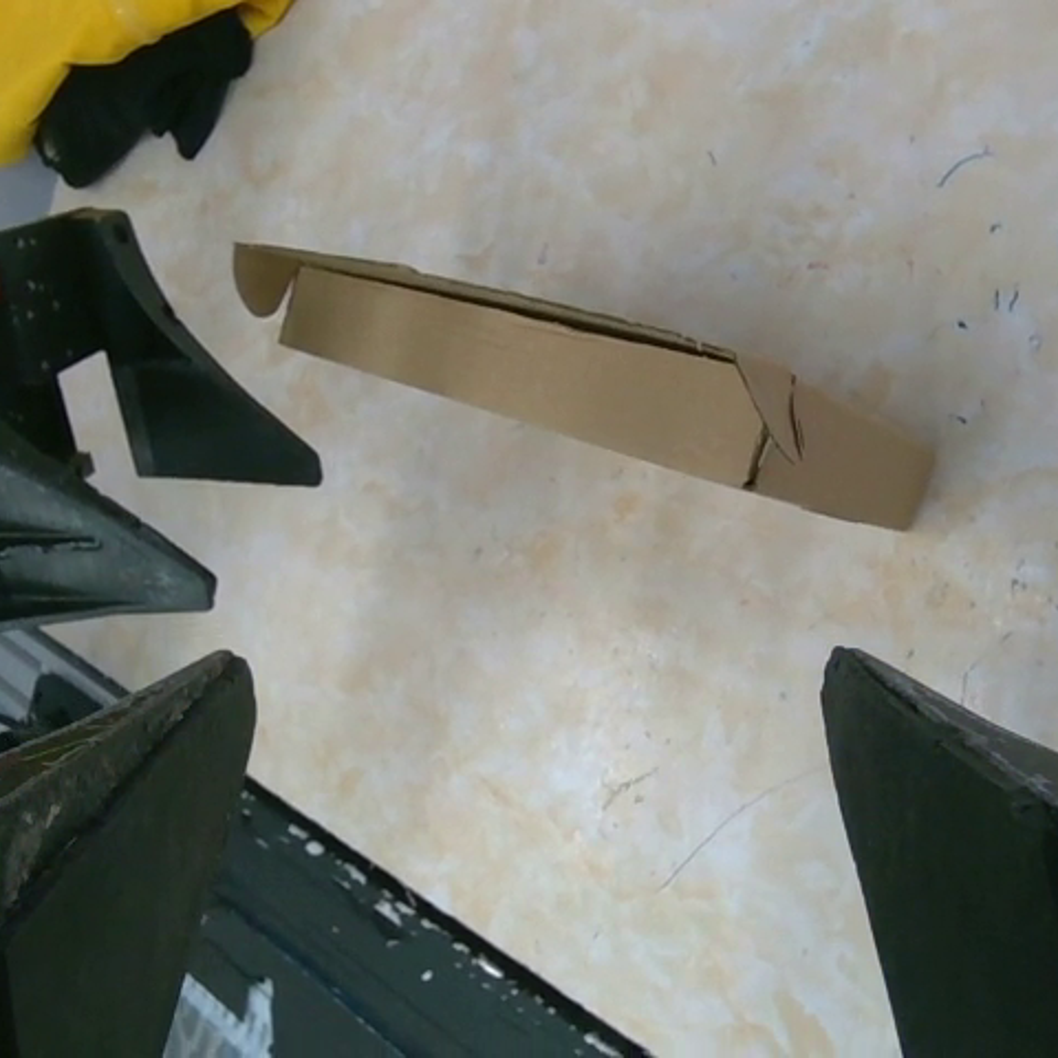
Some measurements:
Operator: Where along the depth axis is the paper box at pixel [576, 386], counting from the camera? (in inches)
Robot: Roughly 10.5 in.
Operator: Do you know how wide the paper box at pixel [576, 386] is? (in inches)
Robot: 1.3 in
